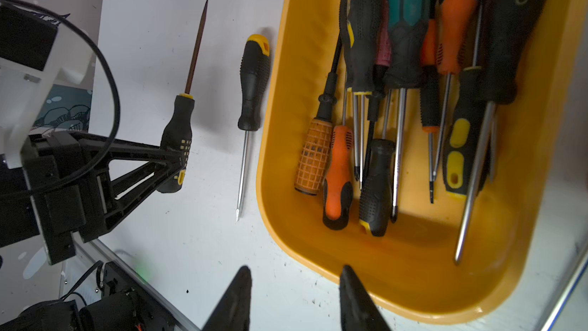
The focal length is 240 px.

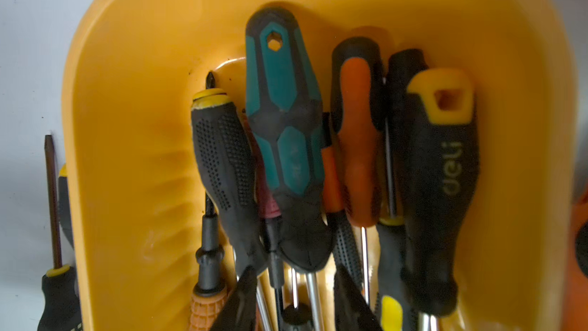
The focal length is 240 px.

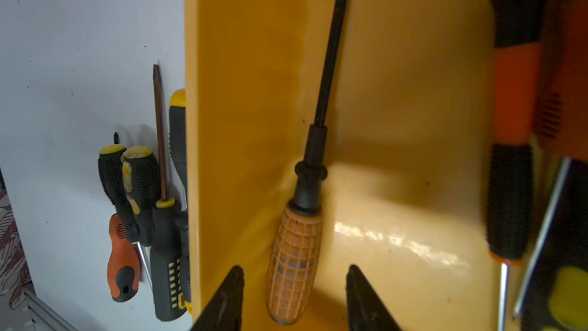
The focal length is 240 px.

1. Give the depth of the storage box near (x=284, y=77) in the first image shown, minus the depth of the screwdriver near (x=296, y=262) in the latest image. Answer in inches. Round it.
3 inches
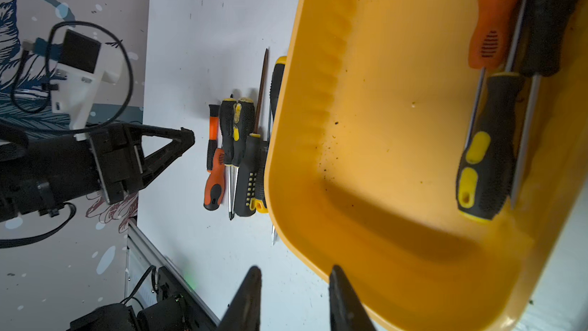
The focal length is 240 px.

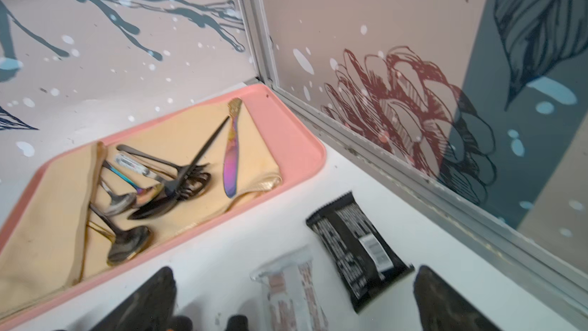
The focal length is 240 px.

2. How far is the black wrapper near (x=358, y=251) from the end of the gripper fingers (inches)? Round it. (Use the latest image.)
5 inches
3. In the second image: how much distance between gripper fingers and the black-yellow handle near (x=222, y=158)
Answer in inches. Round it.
2 inches
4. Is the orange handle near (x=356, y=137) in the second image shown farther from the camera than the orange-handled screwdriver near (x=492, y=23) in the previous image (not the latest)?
nope
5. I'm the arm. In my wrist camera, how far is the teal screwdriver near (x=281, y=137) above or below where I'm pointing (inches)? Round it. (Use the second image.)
up by 2 inches
